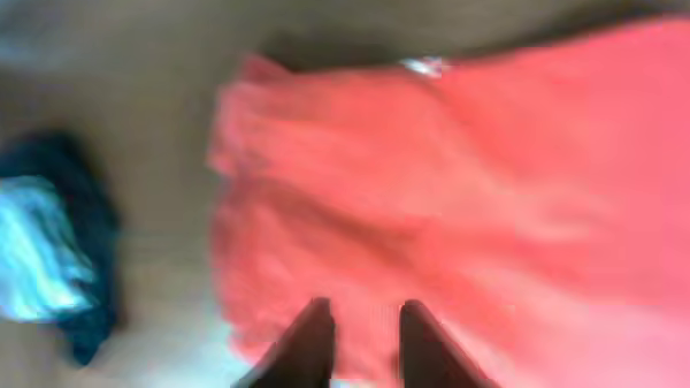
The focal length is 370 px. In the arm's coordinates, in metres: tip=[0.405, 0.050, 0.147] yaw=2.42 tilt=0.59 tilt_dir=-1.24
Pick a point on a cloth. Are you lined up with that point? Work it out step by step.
Cloth: at (504, 190)
Going straight down, the gripper lands at: (493, 204)
Offset right in the picture ≈ 0.006 m
Offset up in the picture ≈ 0.010 m
Picture right, in the arm's axes = (cos(yaw), sin(yaw)) = (cos(2.42), sin(2.42)) = (-0.751, 0.661)
Picture up, in the arm's axes = (-sin(yaw), cos(yaw)) = (-0.661, -0.751)
Move = offset right × picture right + offset up × picture up = 0.006 × (-0.751, 0.661) + 0.010 × (-0.661, -0.751) = (-0.011, -0.004) m
Goal = tip + move = (0.405, 0.050) + (-0.011, -0.004) = (0.394, 0.046) m
Length of the move = √((-0.011)² + (-0.004)²) = 0.012 m
Lined up (within 0.02 m)? 0.012 < 0.02, so yes
